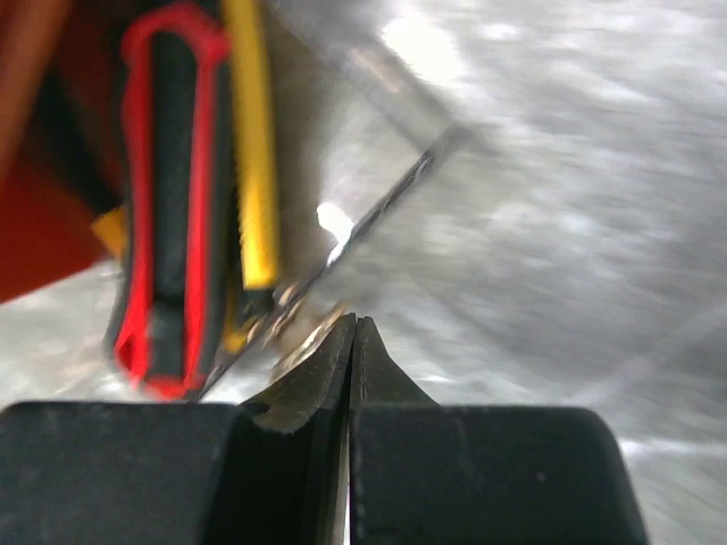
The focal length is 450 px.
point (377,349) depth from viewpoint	11.1 cm.
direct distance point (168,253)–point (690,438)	20.7 cm.
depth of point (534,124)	14.6 cm.
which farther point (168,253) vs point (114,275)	Point (114,275).
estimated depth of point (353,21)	15.0 cm.
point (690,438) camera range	16.8 cm.
